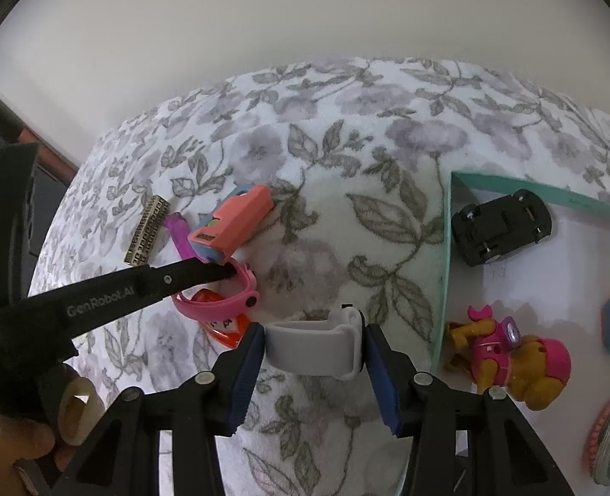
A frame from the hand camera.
> Tell me how far into the scene point (122, 208) sits, measured from the camera. [cm] Tell me briefly.
Roughly 29.8 cm from the viewpoint.
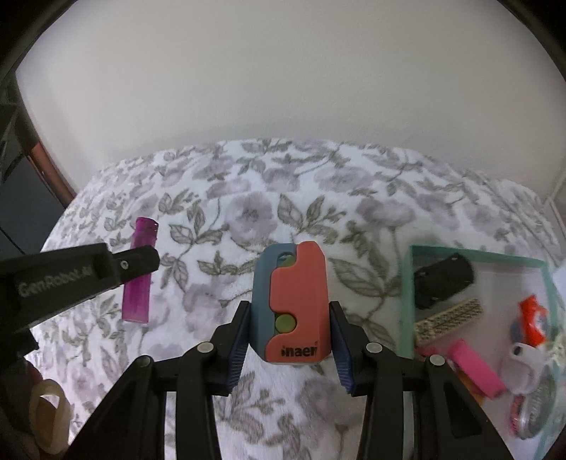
> Tell me how far into the scene point (331, 211) sits, measured from the camera. [cm] Tell me briefly.
Roughly 23.4 cm from the viewpoint.
